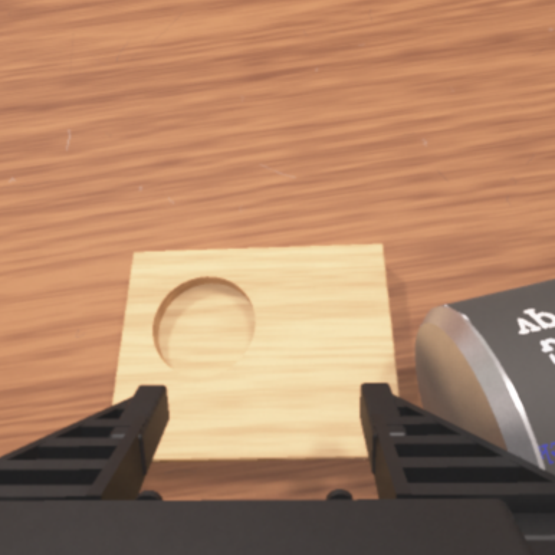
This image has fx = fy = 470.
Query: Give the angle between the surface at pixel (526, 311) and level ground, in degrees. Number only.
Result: 41
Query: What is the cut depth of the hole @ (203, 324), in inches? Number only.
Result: 0.3
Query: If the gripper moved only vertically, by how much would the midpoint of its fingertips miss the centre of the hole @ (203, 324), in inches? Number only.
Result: 1.6
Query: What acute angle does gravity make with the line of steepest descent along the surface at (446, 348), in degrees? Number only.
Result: 0
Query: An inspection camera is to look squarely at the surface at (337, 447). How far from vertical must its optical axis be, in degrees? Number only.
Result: 0
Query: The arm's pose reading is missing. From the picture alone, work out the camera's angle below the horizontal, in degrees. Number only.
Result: 67
